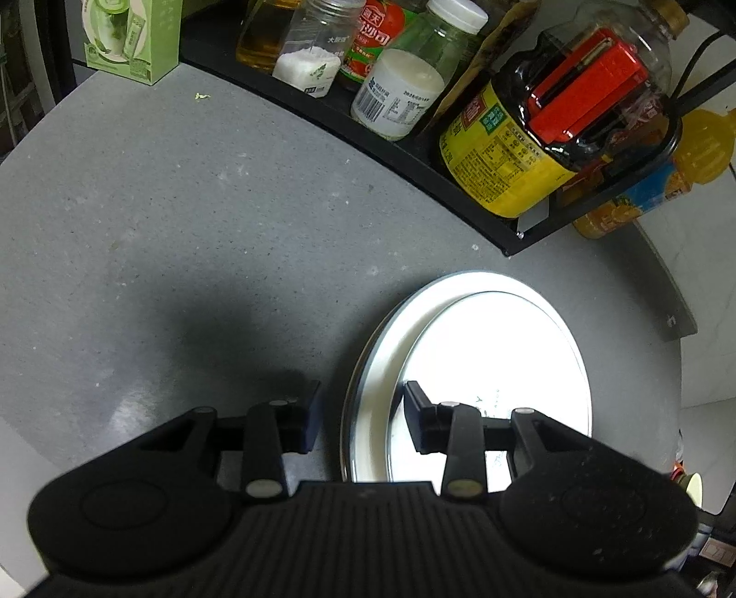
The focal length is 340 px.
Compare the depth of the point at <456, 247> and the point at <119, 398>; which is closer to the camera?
The point at <119, 398>.
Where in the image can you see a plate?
<497, 349>
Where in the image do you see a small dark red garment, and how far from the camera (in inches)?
I can't tell, because I don't see any small dark red garment.
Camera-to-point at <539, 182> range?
8.1 inches.
